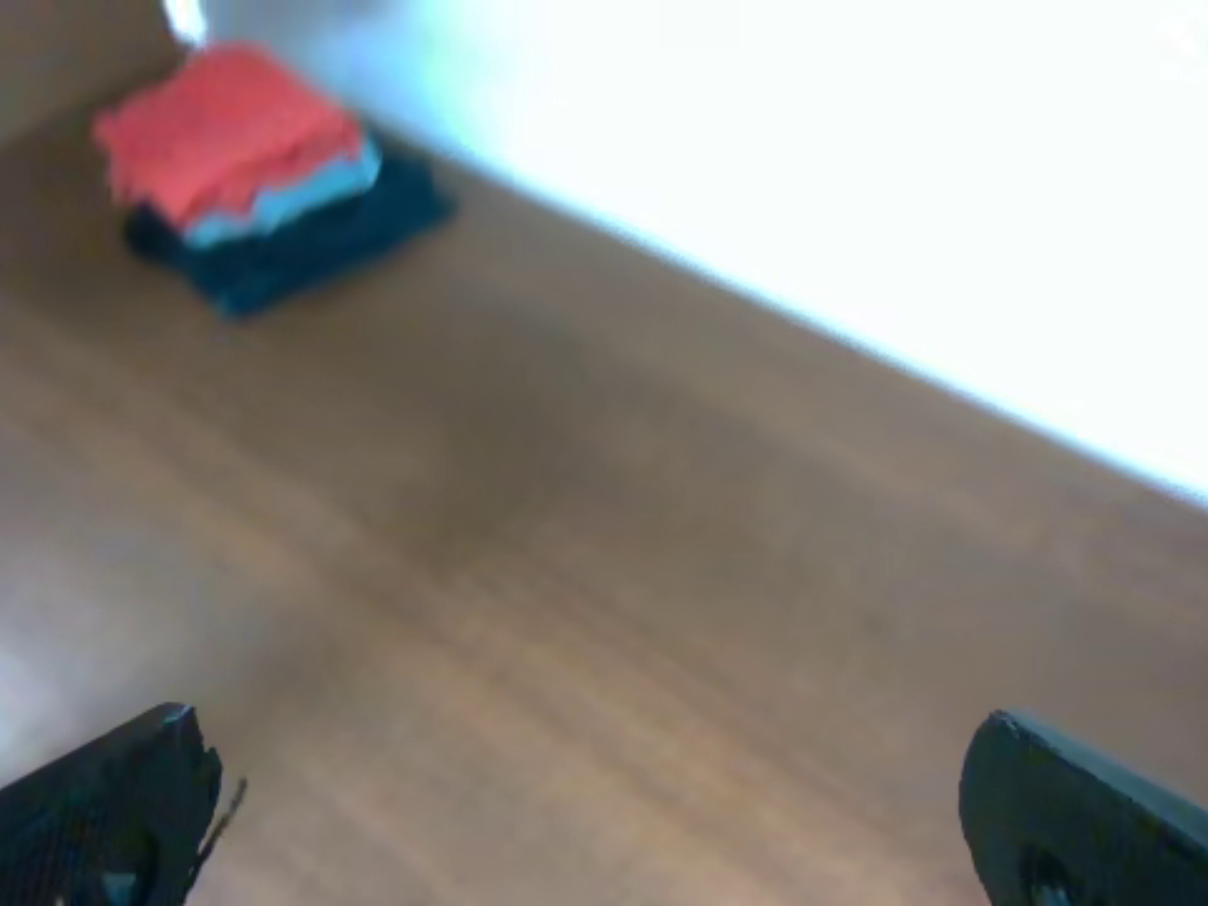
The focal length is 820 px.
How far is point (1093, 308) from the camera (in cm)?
63.9
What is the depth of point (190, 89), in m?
0.810
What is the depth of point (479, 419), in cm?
71.6
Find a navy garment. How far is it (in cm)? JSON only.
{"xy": [245, 273], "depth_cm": 76.2}
